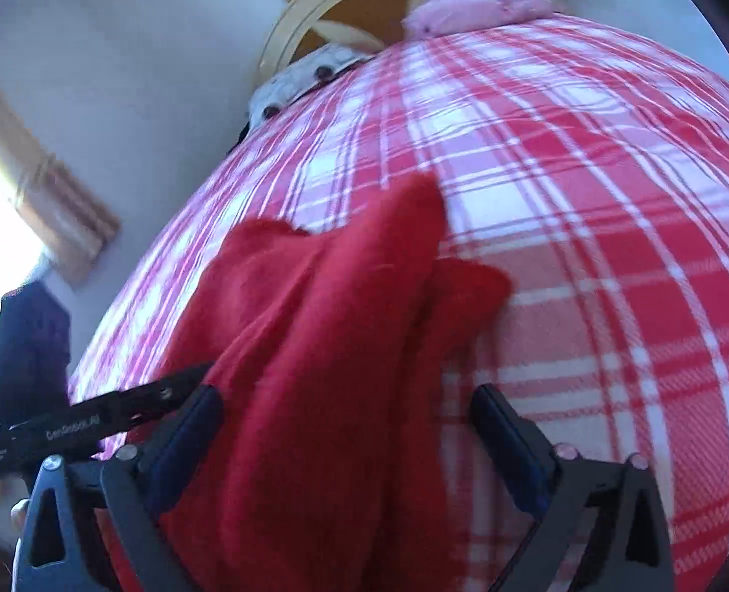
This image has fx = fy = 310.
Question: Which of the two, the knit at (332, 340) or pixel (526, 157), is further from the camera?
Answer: pixel (526, 157)

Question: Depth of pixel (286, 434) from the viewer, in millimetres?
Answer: 91 millimetres

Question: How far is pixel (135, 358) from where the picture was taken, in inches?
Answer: 11.2 inches

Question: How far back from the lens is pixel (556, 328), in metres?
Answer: 0.102 metres

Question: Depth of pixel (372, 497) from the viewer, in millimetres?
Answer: 87 millimetres

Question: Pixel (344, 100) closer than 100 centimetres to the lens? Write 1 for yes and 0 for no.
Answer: 1

